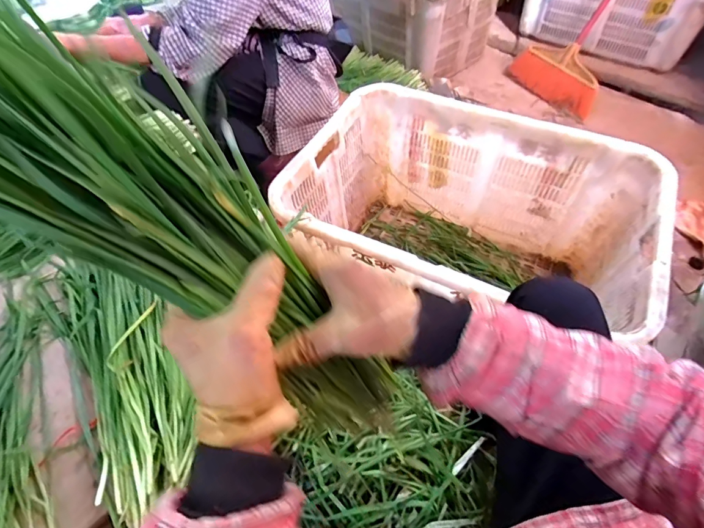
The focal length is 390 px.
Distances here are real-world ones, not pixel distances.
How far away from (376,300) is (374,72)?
1425 millimetres

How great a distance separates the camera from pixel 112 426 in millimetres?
407

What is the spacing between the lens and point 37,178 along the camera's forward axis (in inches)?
7.63

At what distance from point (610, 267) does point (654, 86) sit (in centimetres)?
99.3

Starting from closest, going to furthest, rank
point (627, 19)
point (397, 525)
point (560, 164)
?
point (397, 525)
point (560, 164)
point (627, 19)

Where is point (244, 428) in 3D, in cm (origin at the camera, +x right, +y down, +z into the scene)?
(-6.3, 9.7, 23.0)

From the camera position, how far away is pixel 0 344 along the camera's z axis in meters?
0.524

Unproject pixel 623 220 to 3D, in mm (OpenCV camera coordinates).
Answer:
(569, -91, 815)

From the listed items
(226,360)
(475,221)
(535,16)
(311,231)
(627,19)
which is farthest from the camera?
(535,16)

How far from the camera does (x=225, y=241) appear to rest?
0.833 feet

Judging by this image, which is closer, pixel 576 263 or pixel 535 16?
pixel 576 263

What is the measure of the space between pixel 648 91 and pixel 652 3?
0.288 m

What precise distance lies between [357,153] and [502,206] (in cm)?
39.5

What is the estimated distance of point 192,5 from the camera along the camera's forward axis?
0.726m

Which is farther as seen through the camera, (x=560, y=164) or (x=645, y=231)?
(x=560, y=164)

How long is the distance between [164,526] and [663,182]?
86.0cm

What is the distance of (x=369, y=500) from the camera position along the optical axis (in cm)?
50.0

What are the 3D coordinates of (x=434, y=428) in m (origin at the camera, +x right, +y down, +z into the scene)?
(0.113, 0.224, 0.530)

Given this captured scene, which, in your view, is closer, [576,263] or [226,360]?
[226,360]

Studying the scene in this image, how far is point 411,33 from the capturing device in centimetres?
135.0

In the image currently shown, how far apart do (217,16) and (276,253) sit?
2.315 ft

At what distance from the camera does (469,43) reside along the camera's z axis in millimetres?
1436

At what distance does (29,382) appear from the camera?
1.611 ft
